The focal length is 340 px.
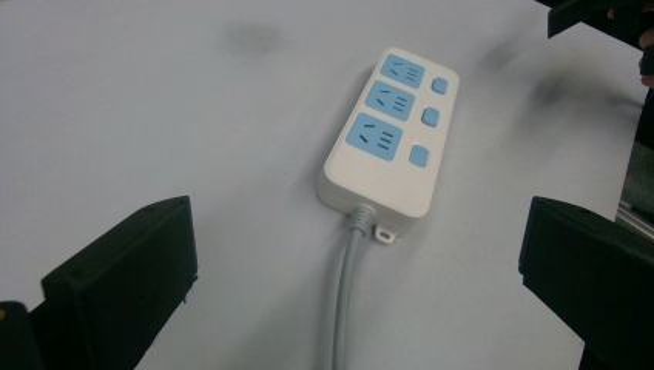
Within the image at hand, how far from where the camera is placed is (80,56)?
0.875 ft

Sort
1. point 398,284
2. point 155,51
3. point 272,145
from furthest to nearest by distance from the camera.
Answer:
point 155,51, point 272,145, point 398,284

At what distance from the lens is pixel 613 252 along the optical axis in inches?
2.55

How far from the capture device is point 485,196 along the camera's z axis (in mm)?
260

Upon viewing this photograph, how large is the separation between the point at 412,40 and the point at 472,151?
0.503 ft

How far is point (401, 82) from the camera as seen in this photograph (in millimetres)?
271

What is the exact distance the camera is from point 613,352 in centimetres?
6.5

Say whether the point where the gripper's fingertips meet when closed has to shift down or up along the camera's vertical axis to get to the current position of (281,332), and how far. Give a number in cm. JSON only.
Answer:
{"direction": "down", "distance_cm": 7.3}

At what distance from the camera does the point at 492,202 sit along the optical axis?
258 millimetres

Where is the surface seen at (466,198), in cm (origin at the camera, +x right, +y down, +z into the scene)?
(10.7, 1.0, 25.6)

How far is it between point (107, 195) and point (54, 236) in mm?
35

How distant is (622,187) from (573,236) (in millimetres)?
303

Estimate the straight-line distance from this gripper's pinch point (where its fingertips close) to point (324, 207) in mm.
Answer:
116

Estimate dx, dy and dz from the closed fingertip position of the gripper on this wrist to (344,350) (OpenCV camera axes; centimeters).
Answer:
(0.0, 7.9, 6.0)

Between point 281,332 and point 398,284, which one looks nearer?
point 281,332

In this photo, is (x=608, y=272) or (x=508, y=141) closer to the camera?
(x=608, y=272)

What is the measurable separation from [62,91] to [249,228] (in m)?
0.178

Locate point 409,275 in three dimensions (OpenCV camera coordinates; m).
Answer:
(0.052, 0.057, 0.213)

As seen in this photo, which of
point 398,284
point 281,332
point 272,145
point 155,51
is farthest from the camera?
point 155,51

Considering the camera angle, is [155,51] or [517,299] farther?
[155,51]

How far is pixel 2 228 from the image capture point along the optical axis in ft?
0.613

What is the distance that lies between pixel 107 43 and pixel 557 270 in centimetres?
34.2

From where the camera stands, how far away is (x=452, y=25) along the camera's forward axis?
0.395 meters

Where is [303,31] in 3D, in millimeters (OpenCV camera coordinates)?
(-24, -155, 337)

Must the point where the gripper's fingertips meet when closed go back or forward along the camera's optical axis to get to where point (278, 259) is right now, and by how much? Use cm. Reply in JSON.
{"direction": "forward", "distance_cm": 9.1}

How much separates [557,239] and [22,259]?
243 mm

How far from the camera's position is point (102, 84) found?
10.05 inches
